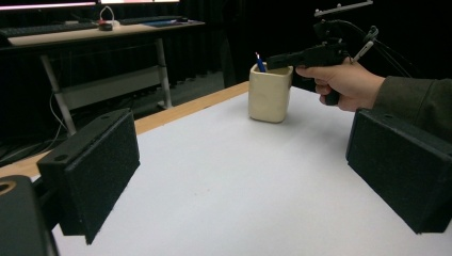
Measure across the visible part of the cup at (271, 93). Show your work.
True size ≈ 8.0 cm
Edges: (248, 92), (289, 94)
Apparent size = √((289 - 248)² + (94 - 92)²) = 41 px
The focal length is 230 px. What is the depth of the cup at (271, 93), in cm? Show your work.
Depth = focal length × true size / apparent size = 230 × 8.0 / 41 = 44.9 cm
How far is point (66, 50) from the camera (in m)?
0.920
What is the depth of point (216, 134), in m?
0.458
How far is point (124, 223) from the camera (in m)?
0.282
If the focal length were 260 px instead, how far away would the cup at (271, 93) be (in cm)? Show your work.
Depth = focal length × true size / apparent size = 260 × 8.0 / 41 = 50.7 cm
